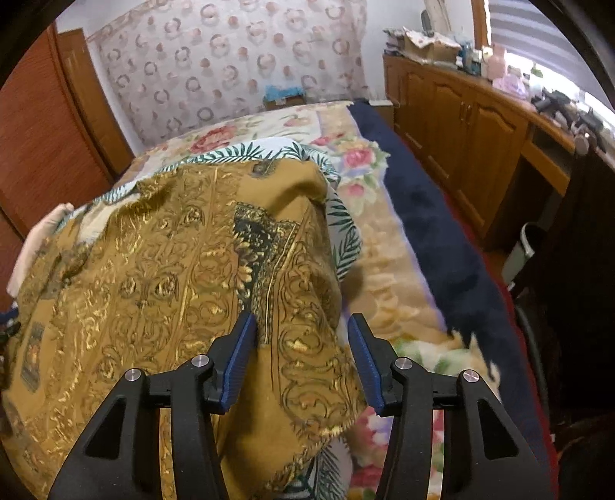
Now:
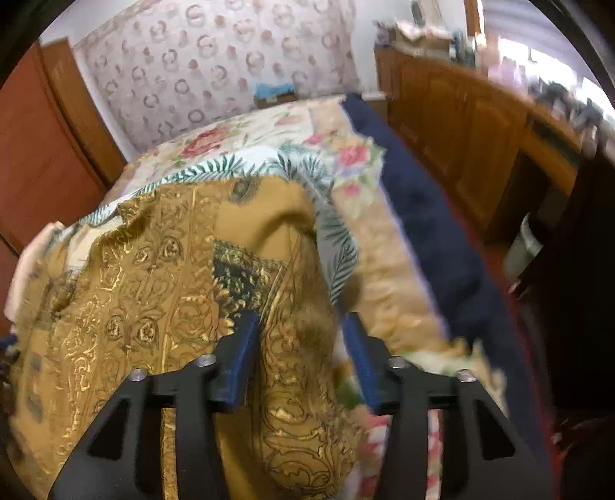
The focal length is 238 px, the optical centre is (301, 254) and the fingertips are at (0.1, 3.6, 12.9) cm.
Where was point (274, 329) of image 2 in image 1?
[292, 271]
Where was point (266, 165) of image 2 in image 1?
[283, 151]
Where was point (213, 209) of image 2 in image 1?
[236, 180]
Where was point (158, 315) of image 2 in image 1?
[179, 270]
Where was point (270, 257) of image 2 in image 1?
[285, 218]
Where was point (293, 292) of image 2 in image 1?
[305, 246]
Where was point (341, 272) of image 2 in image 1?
[345, 260]
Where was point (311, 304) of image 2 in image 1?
[322, 261]
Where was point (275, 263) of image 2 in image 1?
[290, 222]
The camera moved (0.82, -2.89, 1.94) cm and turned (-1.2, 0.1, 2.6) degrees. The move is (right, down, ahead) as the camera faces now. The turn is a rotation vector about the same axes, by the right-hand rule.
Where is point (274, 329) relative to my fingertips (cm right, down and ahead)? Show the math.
Match in image 1: (292, 271)
Lens distortion: small
Without the rotation = (292, 271) rotated by (1.2, -0.1, -2.6) degrees = (292, 266)
Parallax in y = 266 - 329 = -63 px
Pixels from centre = 266 - 254 = 12 px
Depth = (focal length * move down - pixels from centre * move ahead) / parallax = (238 * (-2.89) - 12 * 1.94) / (-63) = (-687.82 - 23.28) / (-63) = -711.1 / (-63) = 11.3 cm
Right of the camera = (x - centre x) * depth / focal length = (274 - 301) * 11.3 / 238 = -1.3 cm
Down from the camera = (y - centre y) * depth / focal length = (329 - 254) * 11.3 / 238 = 3.6 cm
From the fingertips = (right, down, depth) - fingertips = (-1.3, 3.6, 11.3) - (0.1, 3.6, 12.9) = (-1.4, 0.0, -1.6) cm
Between the fingers? yes
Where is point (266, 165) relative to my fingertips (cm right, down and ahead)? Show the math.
Match in image 1: (283, 151)
Lens distortion: too large to triangulate
Depth: about 22.2 cm
Right of the camera: about -3.4 cm
Down from the camera: about -8.9 cm
From the fingertips = (right, down, depth) - fingertips = (-3.4, -8.9, 22.2) - (0.1, 3.6, 12.9) = (-3.5, -12.5, 9.3) cm
Between the fingers? no
